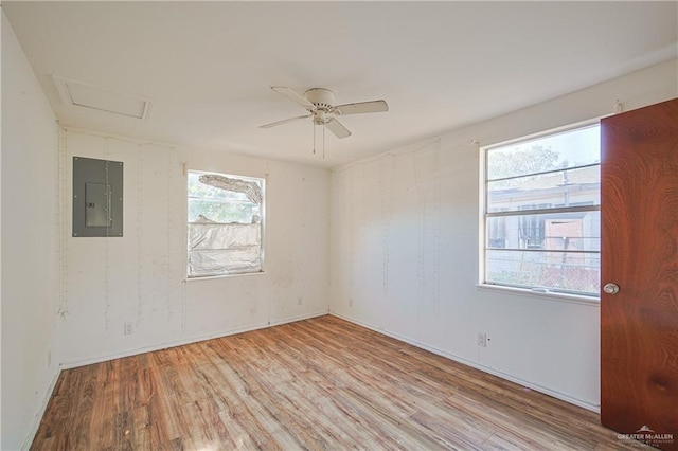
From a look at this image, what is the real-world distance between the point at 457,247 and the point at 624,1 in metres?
2.28

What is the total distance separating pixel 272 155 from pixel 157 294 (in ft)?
7.71

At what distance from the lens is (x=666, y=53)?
1.97m

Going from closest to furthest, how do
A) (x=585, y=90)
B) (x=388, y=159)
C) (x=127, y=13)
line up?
(x=127, y=13)
(x=585, y=90)
(x=388, y=159)

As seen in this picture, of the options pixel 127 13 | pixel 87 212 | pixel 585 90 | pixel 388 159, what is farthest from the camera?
pixel 388 159

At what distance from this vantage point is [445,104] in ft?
8.77

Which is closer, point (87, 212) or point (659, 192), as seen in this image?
point (659, 192)

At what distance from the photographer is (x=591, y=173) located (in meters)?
2.46

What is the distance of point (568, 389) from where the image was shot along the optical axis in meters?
2.48

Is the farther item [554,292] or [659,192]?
[554,292]

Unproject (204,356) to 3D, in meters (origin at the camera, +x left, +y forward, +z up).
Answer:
(1.53, 3.45, -1.49)

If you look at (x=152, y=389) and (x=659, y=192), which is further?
(x=152, y=389)

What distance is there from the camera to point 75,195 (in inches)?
127

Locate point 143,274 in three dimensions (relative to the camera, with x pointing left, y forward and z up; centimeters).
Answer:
(234, 362, -59)

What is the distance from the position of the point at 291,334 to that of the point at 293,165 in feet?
8.45

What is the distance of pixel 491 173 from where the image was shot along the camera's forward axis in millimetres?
3154

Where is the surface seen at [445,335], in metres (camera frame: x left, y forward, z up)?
(-1.21, 3.44, -1.24)

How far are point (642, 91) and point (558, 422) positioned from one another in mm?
2474

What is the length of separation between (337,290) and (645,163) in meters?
4.04

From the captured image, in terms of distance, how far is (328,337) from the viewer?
4078 mm

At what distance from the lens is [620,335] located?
2.10 meters

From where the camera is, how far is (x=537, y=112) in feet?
8.91

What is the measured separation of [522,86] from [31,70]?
352 cm
